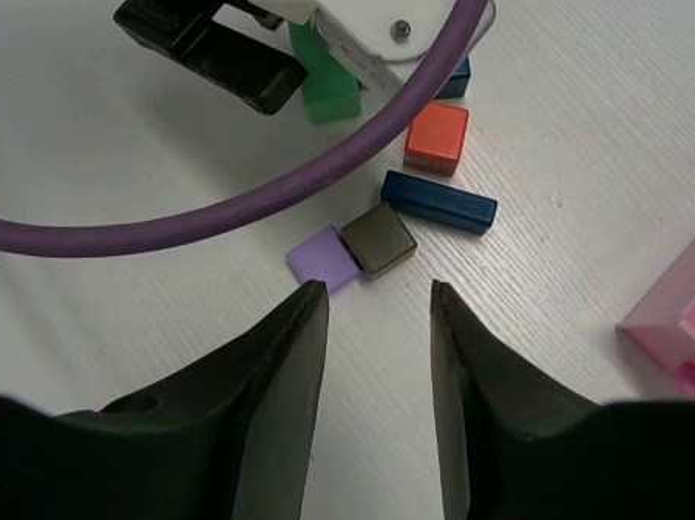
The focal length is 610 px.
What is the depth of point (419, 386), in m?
0.32
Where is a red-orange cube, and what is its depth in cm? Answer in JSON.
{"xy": [436, 139], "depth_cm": 31.7}
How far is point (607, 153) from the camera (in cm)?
34.8
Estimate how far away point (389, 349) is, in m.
0.33
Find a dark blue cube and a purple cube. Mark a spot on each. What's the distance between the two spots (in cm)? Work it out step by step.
Dark blue cube: at (422, 198), depth ≈ 31.2 cm
Purple cube: at (322, 258), depth ≈ 31.8 cm
Gap in the image plane ≈ 6.1 cm
Depth gap = 31.8 - 31.2 = 0.6 cm
Total distance = sqrt(gap in the image plane^2 + depth gap^2) = sqrt(6.1^2 + 0.6^2) = 6.1 cm
